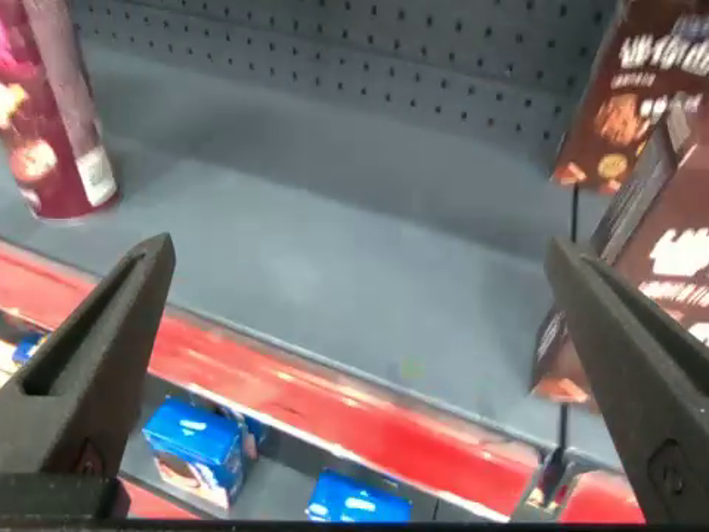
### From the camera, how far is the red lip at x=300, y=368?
11 inches.

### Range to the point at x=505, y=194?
16 inches.

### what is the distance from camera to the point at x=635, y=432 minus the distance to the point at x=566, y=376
-6 inches.

